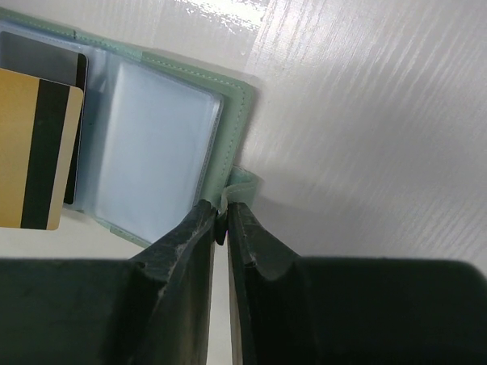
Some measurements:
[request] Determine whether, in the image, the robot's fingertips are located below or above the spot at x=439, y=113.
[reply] below
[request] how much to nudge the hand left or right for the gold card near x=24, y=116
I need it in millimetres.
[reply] left by 90 millimeters
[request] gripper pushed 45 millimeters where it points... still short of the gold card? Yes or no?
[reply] no
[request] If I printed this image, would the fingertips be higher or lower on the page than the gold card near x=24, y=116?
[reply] lower
